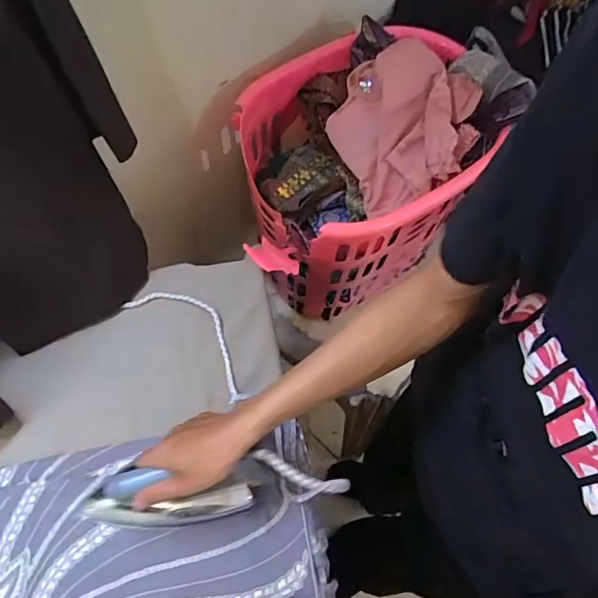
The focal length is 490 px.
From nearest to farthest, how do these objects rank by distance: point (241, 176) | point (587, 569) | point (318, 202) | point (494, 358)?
point (587, 569), point (494, 358), point (318, 202), point (241, 176)

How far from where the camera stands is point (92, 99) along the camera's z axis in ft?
1.750

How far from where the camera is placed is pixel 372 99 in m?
0.783

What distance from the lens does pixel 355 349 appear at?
0.461 meters

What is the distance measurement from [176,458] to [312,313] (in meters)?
0.605

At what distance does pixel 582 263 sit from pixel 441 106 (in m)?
0.447

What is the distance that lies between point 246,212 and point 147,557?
814 millimetres

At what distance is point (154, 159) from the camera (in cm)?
95.1

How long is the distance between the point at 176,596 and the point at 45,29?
0.587 m

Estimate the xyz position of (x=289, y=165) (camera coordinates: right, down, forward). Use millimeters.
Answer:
(-17, -238, 875)

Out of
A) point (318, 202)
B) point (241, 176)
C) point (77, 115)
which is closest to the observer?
point (77, 115)

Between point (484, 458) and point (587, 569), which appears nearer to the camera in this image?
point (587, 569)

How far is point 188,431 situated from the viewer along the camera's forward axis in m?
0.496

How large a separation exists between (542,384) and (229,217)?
907 millimetres

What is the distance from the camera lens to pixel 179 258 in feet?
3.917

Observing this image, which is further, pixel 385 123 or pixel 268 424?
pixel 385 123

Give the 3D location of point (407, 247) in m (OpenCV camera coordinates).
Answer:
(0.199, -0.095, 0.898)

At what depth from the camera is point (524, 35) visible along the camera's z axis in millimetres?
893

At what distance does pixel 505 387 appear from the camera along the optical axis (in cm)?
44.3

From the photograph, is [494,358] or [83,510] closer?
[494,358]

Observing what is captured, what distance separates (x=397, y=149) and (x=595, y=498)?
1.842 ft

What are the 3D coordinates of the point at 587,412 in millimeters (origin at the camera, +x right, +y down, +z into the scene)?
(201, 79, 340)

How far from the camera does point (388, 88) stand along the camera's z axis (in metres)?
0.763
